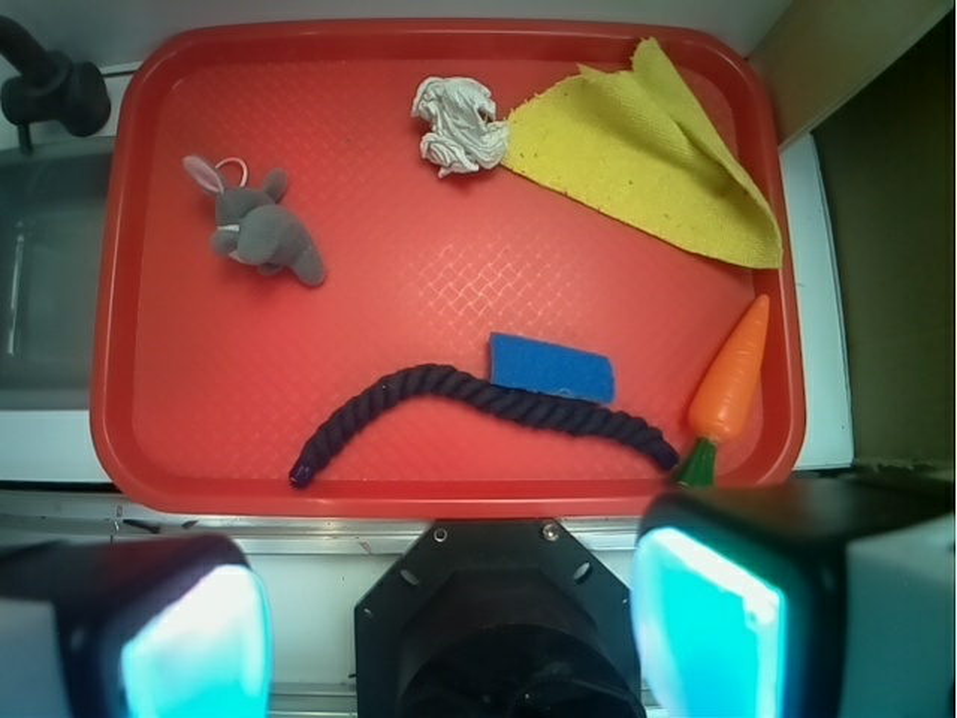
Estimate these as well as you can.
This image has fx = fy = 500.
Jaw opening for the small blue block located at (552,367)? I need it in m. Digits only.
0.027

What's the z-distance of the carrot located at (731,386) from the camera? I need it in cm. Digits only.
27.5

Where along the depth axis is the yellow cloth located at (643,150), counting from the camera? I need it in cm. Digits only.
30.3

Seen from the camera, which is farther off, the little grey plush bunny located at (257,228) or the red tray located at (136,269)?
red tray

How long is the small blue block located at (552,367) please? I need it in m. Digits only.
0.071

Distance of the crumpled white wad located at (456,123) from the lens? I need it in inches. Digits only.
10.9

